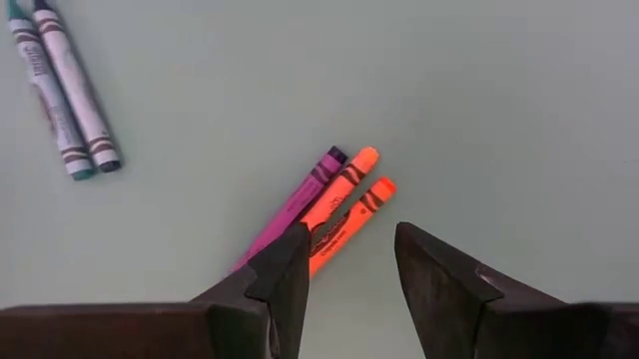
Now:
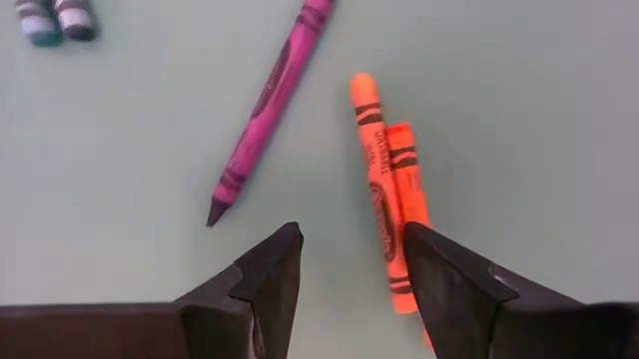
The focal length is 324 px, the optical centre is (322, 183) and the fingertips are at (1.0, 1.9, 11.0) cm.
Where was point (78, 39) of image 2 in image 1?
[109, 170]
